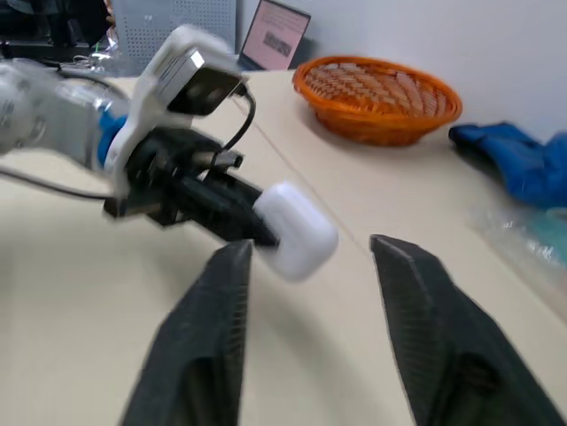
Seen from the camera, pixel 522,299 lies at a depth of 35.8 centimetres.
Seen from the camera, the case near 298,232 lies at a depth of 20.6 centimetres.
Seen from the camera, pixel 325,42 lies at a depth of 98.0 centimetres.
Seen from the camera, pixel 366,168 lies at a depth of 51.5 centimetres.
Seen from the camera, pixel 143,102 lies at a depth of 22.3 centimetres.
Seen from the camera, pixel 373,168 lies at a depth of 51.8 centimetres.
